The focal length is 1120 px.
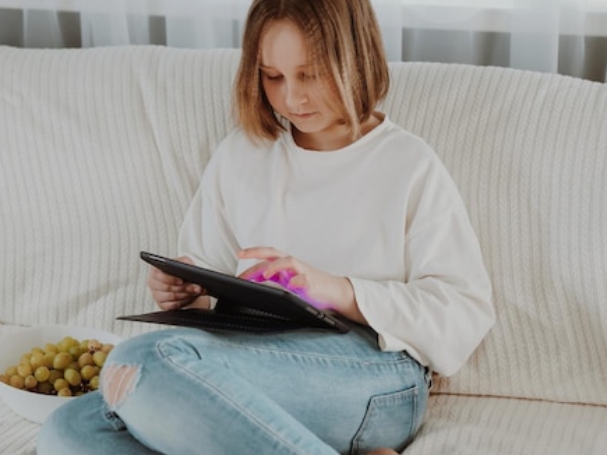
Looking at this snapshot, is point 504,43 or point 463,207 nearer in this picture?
point 463,207

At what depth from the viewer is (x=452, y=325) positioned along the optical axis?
1.48m

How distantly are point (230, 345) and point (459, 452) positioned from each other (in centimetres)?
33

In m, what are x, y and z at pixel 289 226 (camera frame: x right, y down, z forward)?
(-0.02, 0.00, 1.58)

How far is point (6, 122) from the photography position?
183cm

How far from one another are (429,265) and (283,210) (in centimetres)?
23

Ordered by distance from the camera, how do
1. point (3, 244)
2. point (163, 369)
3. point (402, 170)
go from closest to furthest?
1. point (163, 369)
2. point (402, 170)
3. point (3, 244)

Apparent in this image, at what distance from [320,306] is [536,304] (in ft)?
1.18

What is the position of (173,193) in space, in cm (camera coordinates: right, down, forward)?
(-20, -5, 178)

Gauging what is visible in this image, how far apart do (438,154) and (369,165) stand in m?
0.16

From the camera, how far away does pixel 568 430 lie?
5.01 ft

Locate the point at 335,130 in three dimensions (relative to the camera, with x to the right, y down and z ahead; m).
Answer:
(0.05, -0.14, 1.60)

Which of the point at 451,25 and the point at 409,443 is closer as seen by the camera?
the point at 409,443

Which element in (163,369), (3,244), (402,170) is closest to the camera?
(163,369)

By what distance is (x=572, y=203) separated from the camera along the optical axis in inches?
63.0

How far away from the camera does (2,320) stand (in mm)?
1845

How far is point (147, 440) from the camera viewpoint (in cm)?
134

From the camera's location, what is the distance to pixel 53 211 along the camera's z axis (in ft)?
5.93

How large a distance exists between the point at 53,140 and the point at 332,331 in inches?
24.5

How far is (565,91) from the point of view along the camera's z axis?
5.46 feet

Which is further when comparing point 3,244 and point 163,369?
point 3,244

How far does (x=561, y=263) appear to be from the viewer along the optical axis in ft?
5.24

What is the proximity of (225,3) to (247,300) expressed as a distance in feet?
2.58
